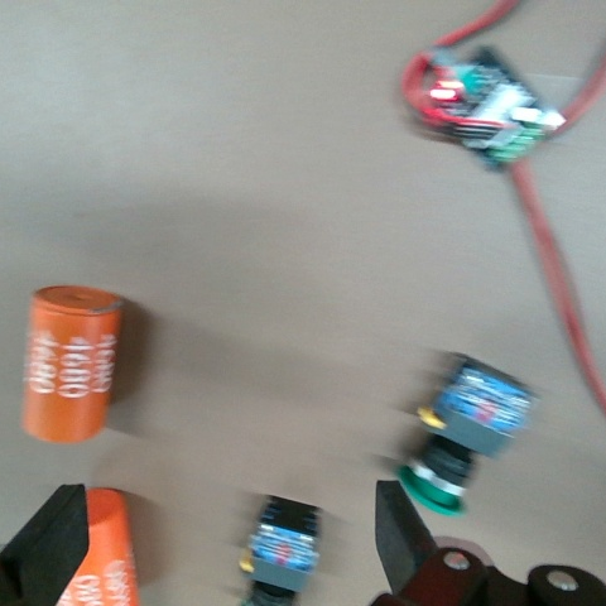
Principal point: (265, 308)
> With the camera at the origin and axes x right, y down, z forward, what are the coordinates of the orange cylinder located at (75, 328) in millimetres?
(-100, 11, 256)
